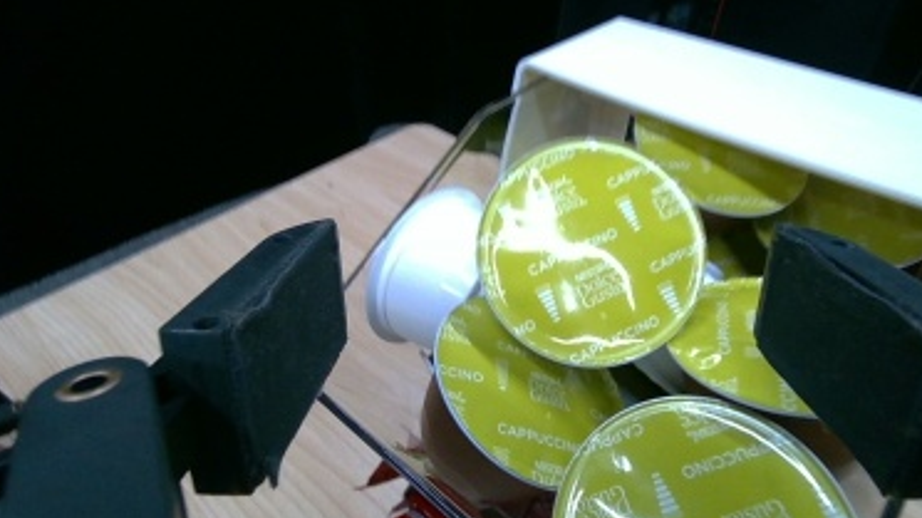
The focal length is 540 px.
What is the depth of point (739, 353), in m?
0.113
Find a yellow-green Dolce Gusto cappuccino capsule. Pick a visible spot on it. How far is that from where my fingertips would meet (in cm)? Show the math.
Where the fingertips would meet: at (549, 264), depth: about 11.2 cm
Yellow-green Dolce Gusto cappuccino capsule: at (591, 226), depth: about 12.4 cm
Ahead = object depth - fingertip depth = 12.4 - 11.2 = 1.2 cm
Right of the fingertips: about 1.1 cm
Down from the fingertips: about -0.8 cm
Distance = sqrt(ahead^2 + right^2 + down^2) = sqrt(1.2^2 + 1.1^2 + (-0.8)^2) = 1.8 cm
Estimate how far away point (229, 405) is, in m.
0.065
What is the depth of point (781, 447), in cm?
10.0
